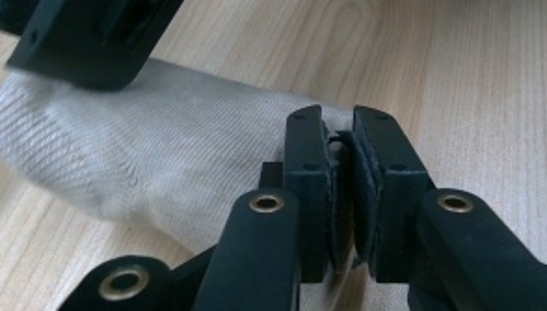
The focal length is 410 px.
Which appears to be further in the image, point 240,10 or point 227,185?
point 240,10

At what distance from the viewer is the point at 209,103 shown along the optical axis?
3.99 inches

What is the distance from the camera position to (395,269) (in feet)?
0.247

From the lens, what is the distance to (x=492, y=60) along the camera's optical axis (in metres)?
0.140

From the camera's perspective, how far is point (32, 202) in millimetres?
138

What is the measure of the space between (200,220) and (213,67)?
0.083 meters

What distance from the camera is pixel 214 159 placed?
9.3cm

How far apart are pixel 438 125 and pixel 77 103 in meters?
0.104

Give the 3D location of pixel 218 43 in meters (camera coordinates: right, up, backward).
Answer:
(-0.022, 0.045, -0.166)

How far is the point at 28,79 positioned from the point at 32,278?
0.063 metres

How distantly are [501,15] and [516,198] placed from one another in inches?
3.16

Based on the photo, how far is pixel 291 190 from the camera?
0.073m

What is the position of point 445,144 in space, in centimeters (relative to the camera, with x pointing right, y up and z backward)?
(5.5, 0.4, -12.5)

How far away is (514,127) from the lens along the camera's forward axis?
0.124 meters

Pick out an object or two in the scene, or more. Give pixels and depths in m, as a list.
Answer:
- pale knit sock (127, 157): 0.090 m

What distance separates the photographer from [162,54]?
16.6cm

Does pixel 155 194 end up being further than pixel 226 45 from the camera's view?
No

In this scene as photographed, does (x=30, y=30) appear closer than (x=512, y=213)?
Yes
